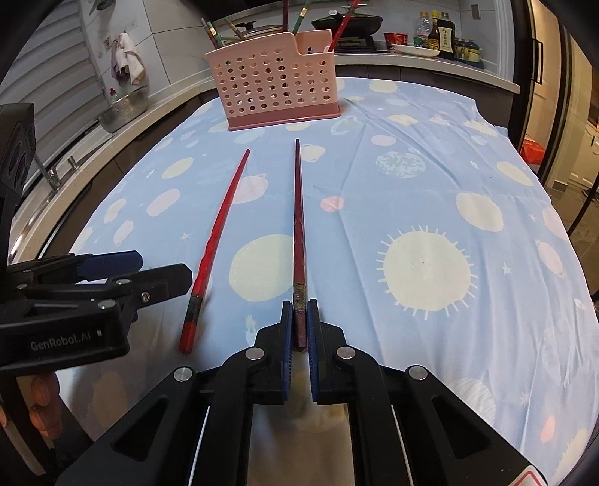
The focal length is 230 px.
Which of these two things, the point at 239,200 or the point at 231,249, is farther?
the point at 239,200

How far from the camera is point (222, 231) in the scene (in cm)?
18.4

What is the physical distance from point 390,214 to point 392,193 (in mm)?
26

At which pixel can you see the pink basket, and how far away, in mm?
(279, 80), 264 mm

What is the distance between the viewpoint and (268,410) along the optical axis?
9.8 cm

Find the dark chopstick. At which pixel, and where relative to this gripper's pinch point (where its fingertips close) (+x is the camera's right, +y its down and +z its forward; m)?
(298, 224), offset (-0.003, -0.057, 0.041)

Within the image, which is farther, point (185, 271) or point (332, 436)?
point (185, 271)

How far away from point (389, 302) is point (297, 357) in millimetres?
60

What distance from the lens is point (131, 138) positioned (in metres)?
0.491

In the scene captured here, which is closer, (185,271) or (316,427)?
(316,427)

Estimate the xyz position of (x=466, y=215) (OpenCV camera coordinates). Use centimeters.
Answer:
(13.5, -3.0, 15.3)

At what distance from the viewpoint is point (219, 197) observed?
216 mm

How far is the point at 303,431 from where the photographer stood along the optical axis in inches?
3.49

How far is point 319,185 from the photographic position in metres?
0.199

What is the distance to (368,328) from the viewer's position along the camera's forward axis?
0.118 m

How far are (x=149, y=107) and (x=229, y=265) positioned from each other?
1066 millimetres

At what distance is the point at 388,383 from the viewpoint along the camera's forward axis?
0.067 meters

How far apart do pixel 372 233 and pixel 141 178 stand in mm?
363

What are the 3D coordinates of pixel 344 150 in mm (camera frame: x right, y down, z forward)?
(47, -111, 233)
